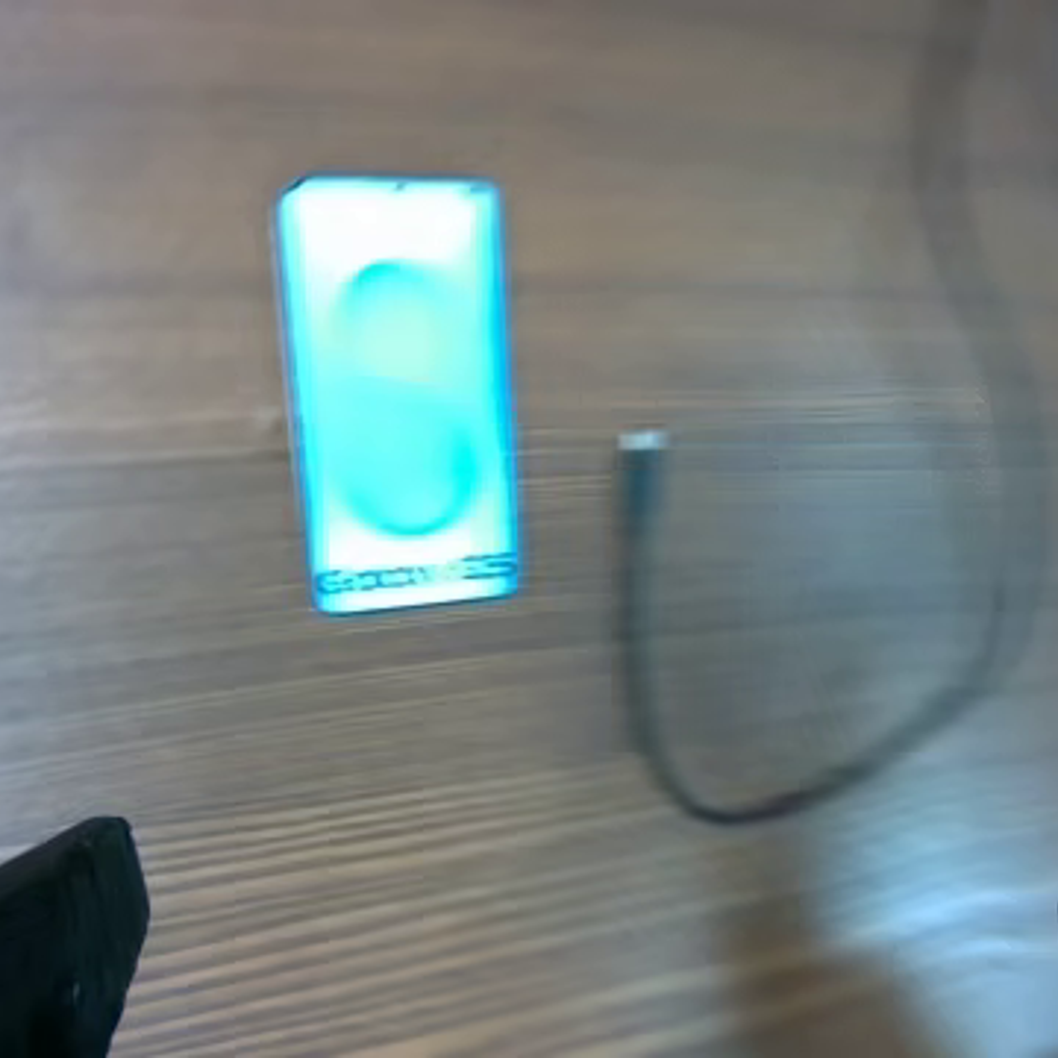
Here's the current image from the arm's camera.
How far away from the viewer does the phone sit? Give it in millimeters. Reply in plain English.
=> 324 millimeters, roughly.
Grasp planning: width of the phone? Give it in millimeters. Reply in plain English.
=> I'd estimate 76 millimeters.
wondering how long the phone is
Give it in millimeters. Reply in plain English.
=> I make the phone about 147 millimeters.
